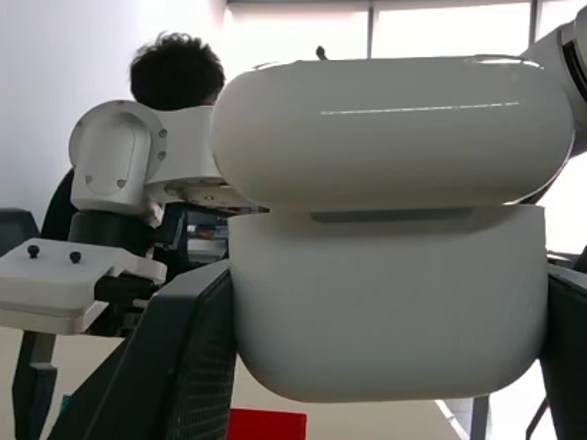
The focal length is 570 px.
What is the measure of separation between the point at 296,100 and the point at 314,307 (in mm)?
31

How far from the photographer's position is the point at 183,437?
0.216ft

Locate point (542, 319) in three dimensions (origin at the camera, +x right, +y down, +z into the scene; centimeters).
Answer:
(3.9, 1.6, 8.5)

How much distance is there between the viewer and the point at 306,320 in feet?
0.279

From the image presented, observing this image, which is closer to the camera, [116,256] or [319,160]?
[319,160]

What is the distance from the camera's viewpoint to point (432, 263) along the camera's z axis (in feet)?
0.275

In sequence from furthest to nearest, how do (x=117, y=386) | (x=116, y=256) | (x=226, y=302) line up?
(x=116, y=256)
(x=226, y=302)
(x=117, y=386)

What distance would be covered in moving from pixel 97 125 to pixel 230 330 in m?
0.255

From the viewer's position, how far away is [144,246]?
326mm

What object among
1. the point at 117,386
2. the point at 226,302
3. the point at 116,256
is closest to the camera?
the point at 117,386

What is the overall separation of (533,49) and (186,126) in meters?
0.196

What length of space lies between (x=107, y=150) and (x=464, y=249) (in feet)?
0.862

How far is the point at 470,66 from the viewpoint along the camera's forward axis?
0.075m

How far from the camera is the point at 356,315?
3.32 inches

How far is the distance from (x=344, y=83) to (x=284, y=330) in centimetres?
3.7

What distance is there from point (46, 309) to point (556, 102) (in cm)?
24.8

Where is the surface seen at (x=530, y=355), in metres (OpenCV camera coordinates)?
(0.037, 0.021, 0.083)

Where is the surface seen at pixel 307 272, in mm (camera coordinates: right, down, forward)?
(2, 8, 86)

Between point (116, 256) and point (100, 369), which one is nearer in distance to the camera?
point (100, 369)

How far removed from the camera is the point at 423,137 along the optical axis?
72mm

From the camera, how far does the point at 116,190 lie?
0.305m

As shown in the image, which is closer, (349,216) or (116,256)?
(349,216)

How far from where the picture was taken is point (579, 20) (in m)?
0.276
